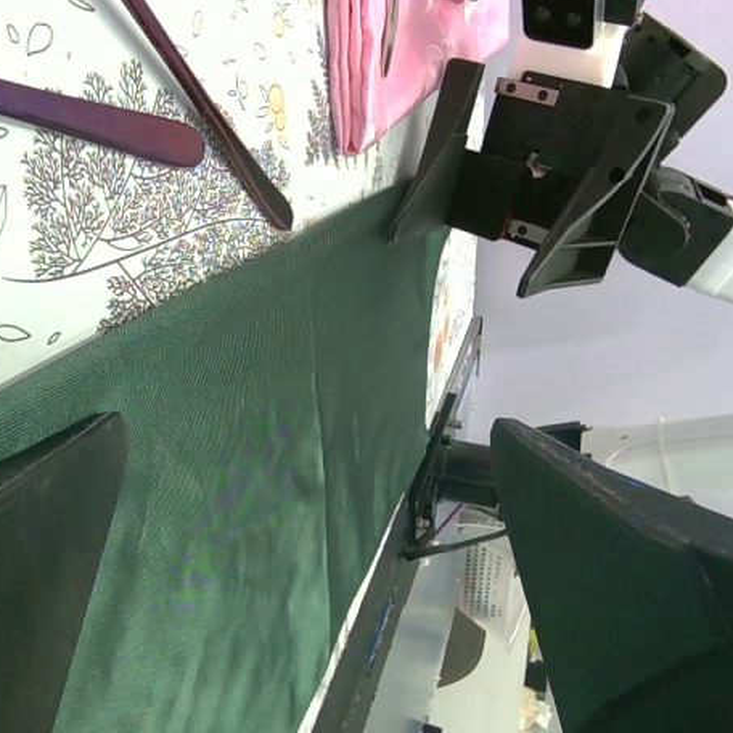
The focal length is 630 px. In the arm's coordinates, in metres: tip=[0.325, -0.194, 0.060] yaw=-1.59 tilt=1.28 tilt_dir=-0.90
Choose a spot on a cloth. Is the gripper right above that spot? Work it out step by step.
Cloth: at (442, 26)
Going straight down, the gripper lands at: (143, 406)
Offset right in the image ≈ 0.302 m
Offset up in the image ≈ 0.165 m
Image right, in the arm's axes = (cos(yaw), sin(yaw)) = (cos(-1.59), sin(-1.59)) = (-0.019, -1.000)
Image up, in the arm's axes = (-sin(yaw), cos(yaw)) = (1.000, -0.019)
Move = offset right · image right + offset up · image up = 0.302 · (-0.019, -1.000) + 0.165 · (1.000, -0.019) = (0.159, -0.305) m
Target = tip + move = (0.325, -0.194) + (0.159, -0.305) = (0.484, -0.499) m
Length of the move = √(0.159² + (-0.305)²) = 0.344 m
Lined up (within 0.02 m)? 0.344 ≥ 0.02, so no
